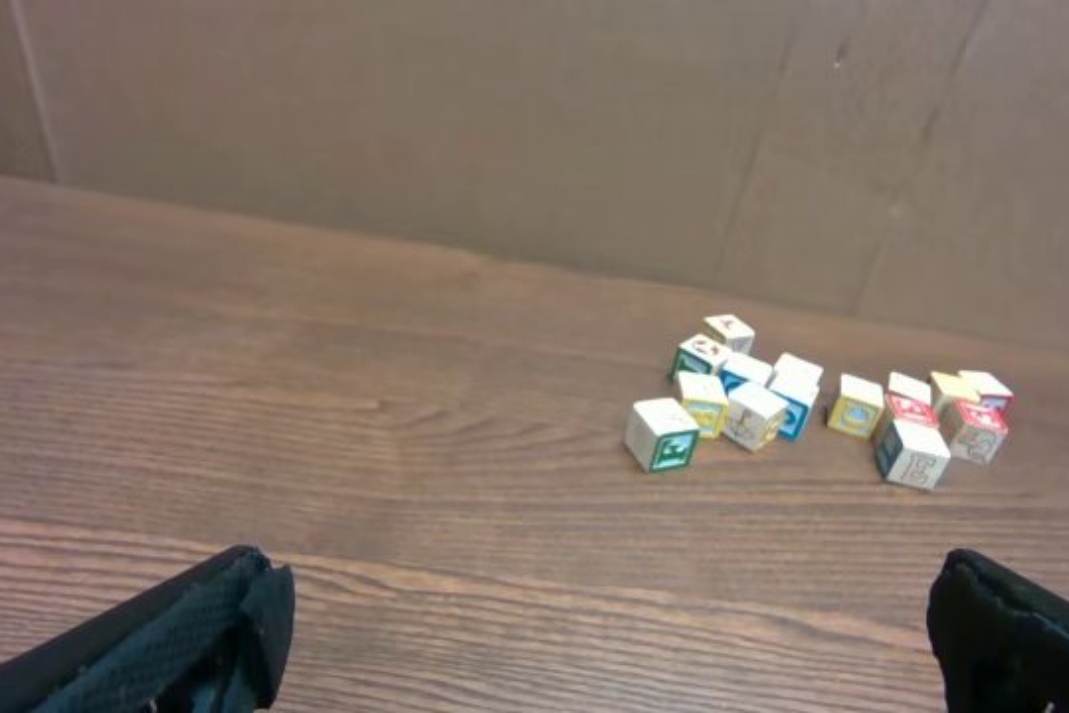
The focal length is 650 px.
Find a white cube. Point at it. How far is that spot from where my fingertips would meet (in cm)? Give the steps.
Where the fingertips would meet: at (581, 585), depth ≈ 9.5 cm
White cube: at (755, 412), depth ≈ 40.5 cm
Forward = object depth − fingertip depth = 40.5 − 9.5 = 31.0 cm
Right of the fingertips ≈ 10.6 cm
Down from the fingertips ≈ 0.1 cm
Distance = √(forward² + right² + down²) = √(31.0² + 10.6² + 0.1²) = 32.8 cm
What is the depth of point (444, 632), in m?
0.266
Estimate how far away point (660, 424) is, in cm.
37.0
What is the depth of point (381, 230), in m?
0.615
